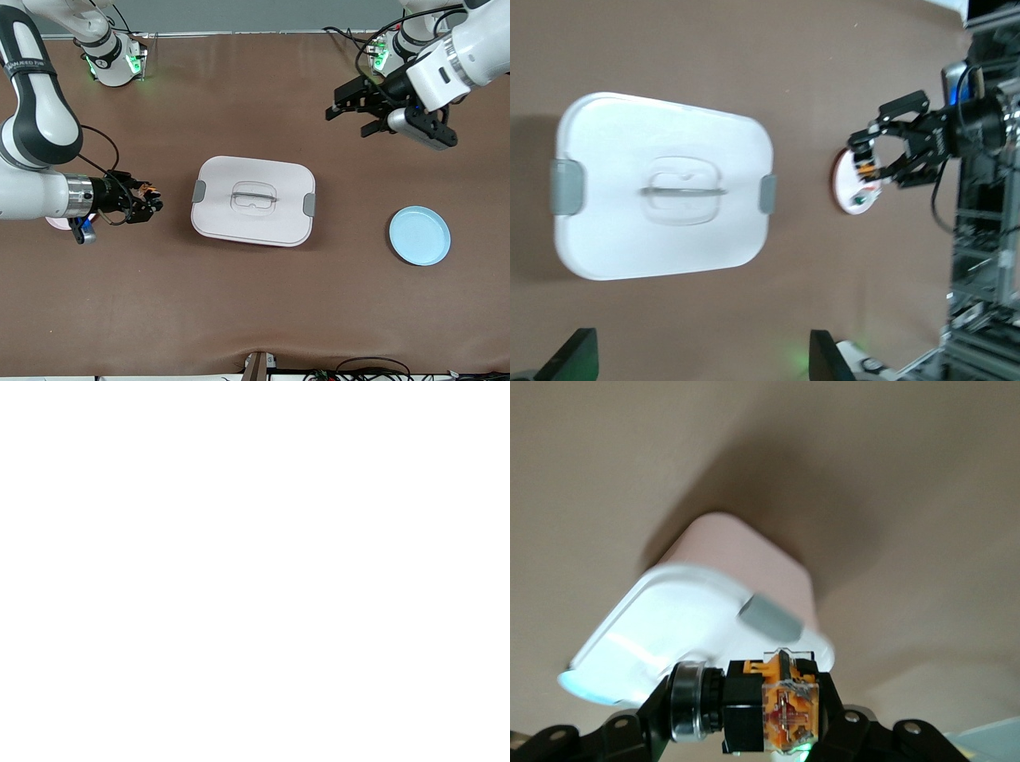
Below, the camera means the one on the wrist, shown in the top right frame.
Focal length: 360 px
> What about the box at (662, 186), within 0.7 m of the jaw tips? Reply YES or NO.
YES
